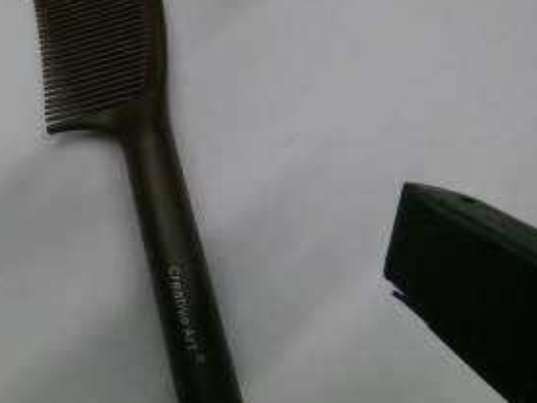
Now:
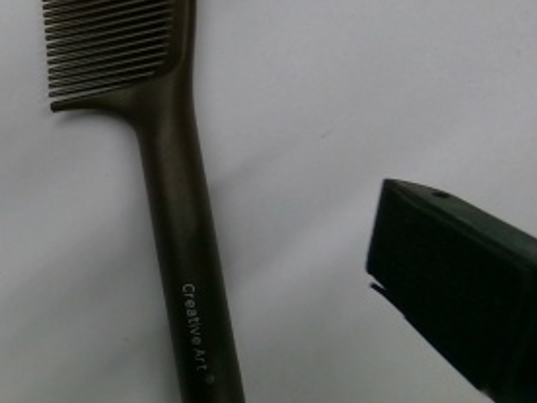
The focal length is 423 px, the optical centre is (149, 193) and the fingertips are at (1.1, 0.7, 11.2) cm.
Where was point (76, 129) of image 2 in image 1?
[71, 151]
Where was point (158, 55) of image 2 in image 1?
[137, 82]
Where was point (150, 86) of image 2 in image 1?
[132, 105]
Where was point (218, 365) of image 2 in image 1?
[207, 344]
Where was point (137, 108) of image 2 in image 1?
[121, 123]
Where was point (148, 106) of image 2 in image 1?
[131, 120]
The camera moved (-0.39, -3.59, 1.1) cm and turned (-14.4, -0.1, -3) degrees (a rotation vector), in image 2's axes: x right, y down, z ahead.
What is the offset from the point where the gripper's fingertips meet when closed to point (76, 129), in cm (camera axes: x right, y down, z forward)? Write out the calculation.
Same point in image 1: (71, 151)
Lens distortion: small
Corrected for the turn = (71, 151) rotated by (14.4, 0.1, 3) degrees = (72, 34)
Parallax in y = 34 - 129 = -95 px
Pixels from centre = 34 - 193 = -159 px
Depth = (focal length · move down - pixels from centre · move ahead) / parallax = (423 · (-3.59) - (-159) · 1.1) / (-95) = (-1518.57 - (-174.9)) / (-95) = -1343.67 / (-95) = 14.1 cm
Right of the camera = (x - centre x) · depth / focal length = (76 - 149) · 14.1 / 423 = -2.4 cm
Down from the camera = (y - centre y) · depth / focal length = (129 - 193) · 14.1 / 423 = -2.1 cm
Offset = (right, down, depth) - fingertips = (-2.4, -2.1, 14.1) - (1.1, 0.7, 11.2) = (-3.5, -2.8, 2.9) cm
Between the fingers? no
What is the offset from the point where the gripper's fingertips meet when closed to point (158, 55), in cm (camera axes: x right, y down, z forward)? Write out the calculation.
Same point in image 1: (137, 82)
Lens distortion: small
Corrected for the turn = (137, 82) rotated by (14.4, 0.1, 3) degrees = (146, -43)
Parallax in y = -43 - 55 = -98 px
Pixels from centre = -43 - 193 = -236 px
Depth = (focal length · move down - pixels from centre · move ahead) / parallax = (423 · (-3.59) - (-236) · 1.1) / (-98) = (-1518.57 - (-259.6)) / (-98) = -1258.97 / (-98) = 12.8 cm
Right of the camera = (x - centre x) · depth / focal length = (158 - 149) · 12.8 / 423 = 0.3 cm
Down from the camera = (y - centre y) · depth / focal length = (55 - 193) · 12.8 / 423 = -4.2 cm
Offset = (right, down, depth) - fingertips = (0.3, -4.2, 12.8) - (1.1, 0.7, 11.2) = (-0.8, -4.9, 1.6) cm
Between the fingers? no
